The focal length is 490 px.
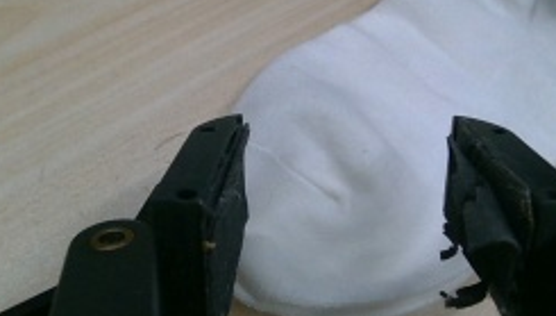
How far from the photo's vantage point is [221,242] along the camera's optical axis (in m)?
0.076

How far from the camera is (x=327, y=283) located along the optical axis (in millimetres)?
121

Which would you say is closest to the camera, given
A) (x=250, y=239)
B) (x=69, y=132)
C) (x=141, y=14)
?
(x=250, y=239)

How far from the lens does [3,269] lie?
11.3 centimetres

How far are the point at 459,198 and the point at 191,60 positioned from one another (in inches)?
3.68

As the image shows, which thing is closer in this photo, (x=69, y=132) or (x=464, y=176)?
(x=464, y=176)

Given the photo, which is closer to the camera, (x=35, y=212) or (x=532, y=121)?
(x=35, y=212)

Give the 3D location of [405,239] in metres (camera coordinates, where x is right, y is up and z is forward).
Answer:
(0.030, -0.019, 0.115)

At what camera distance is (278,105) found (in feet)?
0.430

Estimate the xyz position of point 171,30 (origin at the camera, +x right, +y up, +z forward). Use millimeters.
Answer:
(-34, 40, 156)

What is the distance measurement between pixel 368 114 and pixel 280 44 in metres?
0.043

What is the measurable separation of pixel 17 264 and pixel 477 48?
15.6cm

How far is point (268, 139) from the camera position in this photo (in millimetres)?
124

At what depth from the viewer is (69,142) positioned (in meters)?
0.131

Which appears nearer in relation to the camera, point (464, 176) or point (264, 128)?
point (464, 176)

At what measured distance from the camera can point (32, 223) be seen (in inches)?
4.69

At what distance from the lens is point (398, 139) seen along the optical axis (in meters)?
0.136

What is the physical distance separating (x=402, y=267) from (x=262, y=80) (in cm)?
6.6

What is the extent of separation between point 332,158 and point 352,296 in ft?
0.112

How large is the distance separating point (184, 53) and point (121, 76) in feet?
0.067

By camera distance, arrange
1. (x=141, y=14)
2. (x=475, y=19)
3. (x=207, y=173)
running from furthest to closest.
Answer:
(x=475, y=19)
(x=141, y=14)
(x=207, y=173)

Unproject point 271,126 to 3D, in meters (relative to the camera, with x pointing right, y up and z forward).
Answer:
(-0.002, 0.008, 0.126)

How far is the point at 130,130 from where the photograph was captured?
0.136 m
